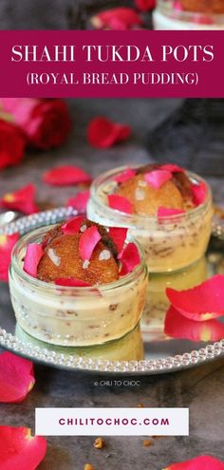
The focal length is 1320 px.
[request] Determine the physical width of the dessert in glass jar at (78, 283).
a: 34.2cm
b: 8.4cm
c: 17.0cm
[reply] b
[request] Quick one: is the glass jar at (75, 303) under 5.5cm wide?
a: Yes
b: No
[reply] b
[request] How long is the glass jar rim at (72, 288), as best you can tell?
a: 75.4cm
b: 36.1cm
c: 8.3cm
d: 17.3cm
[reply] c
